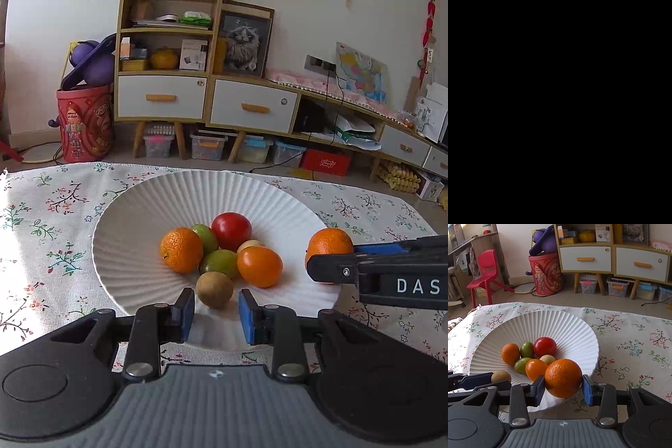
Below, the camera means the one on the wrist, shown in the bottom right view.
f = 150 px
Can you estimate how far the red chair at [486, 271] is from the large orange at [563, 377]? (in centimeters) My estimate is 149.7 centimetres.
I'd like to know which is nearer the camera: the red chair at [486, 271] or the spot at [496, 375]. the spot at [496, 375]
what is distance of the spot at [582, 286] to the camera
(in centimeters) I'd estimate 111.5 centimetres.
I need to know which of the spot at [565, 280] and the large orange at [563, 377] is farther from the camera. The spot at [565, 280] sits farther back.
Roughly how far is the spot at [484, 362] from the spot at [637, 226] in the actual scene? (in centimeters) Roughly 125.7 centimetres in a straight line.
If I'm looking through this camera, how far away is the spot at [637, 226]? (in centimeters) Depth: 77.8 centimetres.
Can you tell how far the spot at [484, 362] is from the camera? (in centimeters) Maybe 22.7 centimetres.
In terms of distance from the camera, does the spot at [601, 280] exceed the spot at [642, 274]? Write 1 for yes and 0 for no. 1
